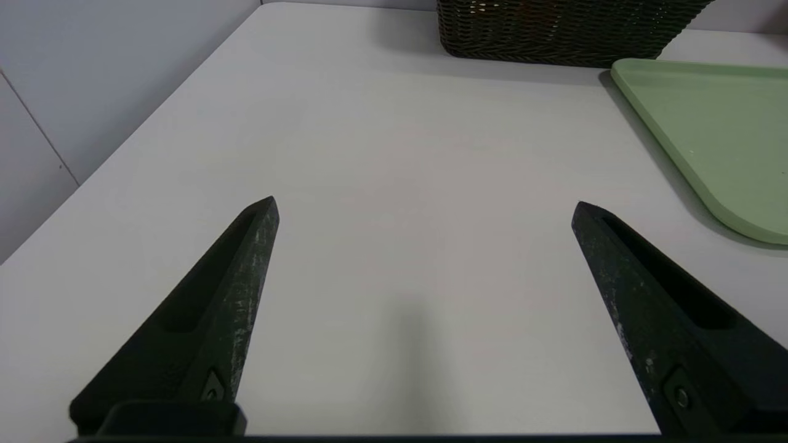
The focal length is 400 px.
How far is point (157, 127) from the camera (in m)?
0.32
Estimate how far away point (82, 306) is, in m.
0.20
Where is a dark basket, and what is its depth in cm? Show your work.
Position in the image: (578, 32)
Endpoints: (440, 33), (678, 33)
Span in pixels = 678 − 440 = 238 px
Real span ≈ 23.9 cm
Depth = focal length × real span / span in pixels = 400 × 23.9 / 238 = 40.2 cm
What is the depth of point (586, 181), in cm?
28.8
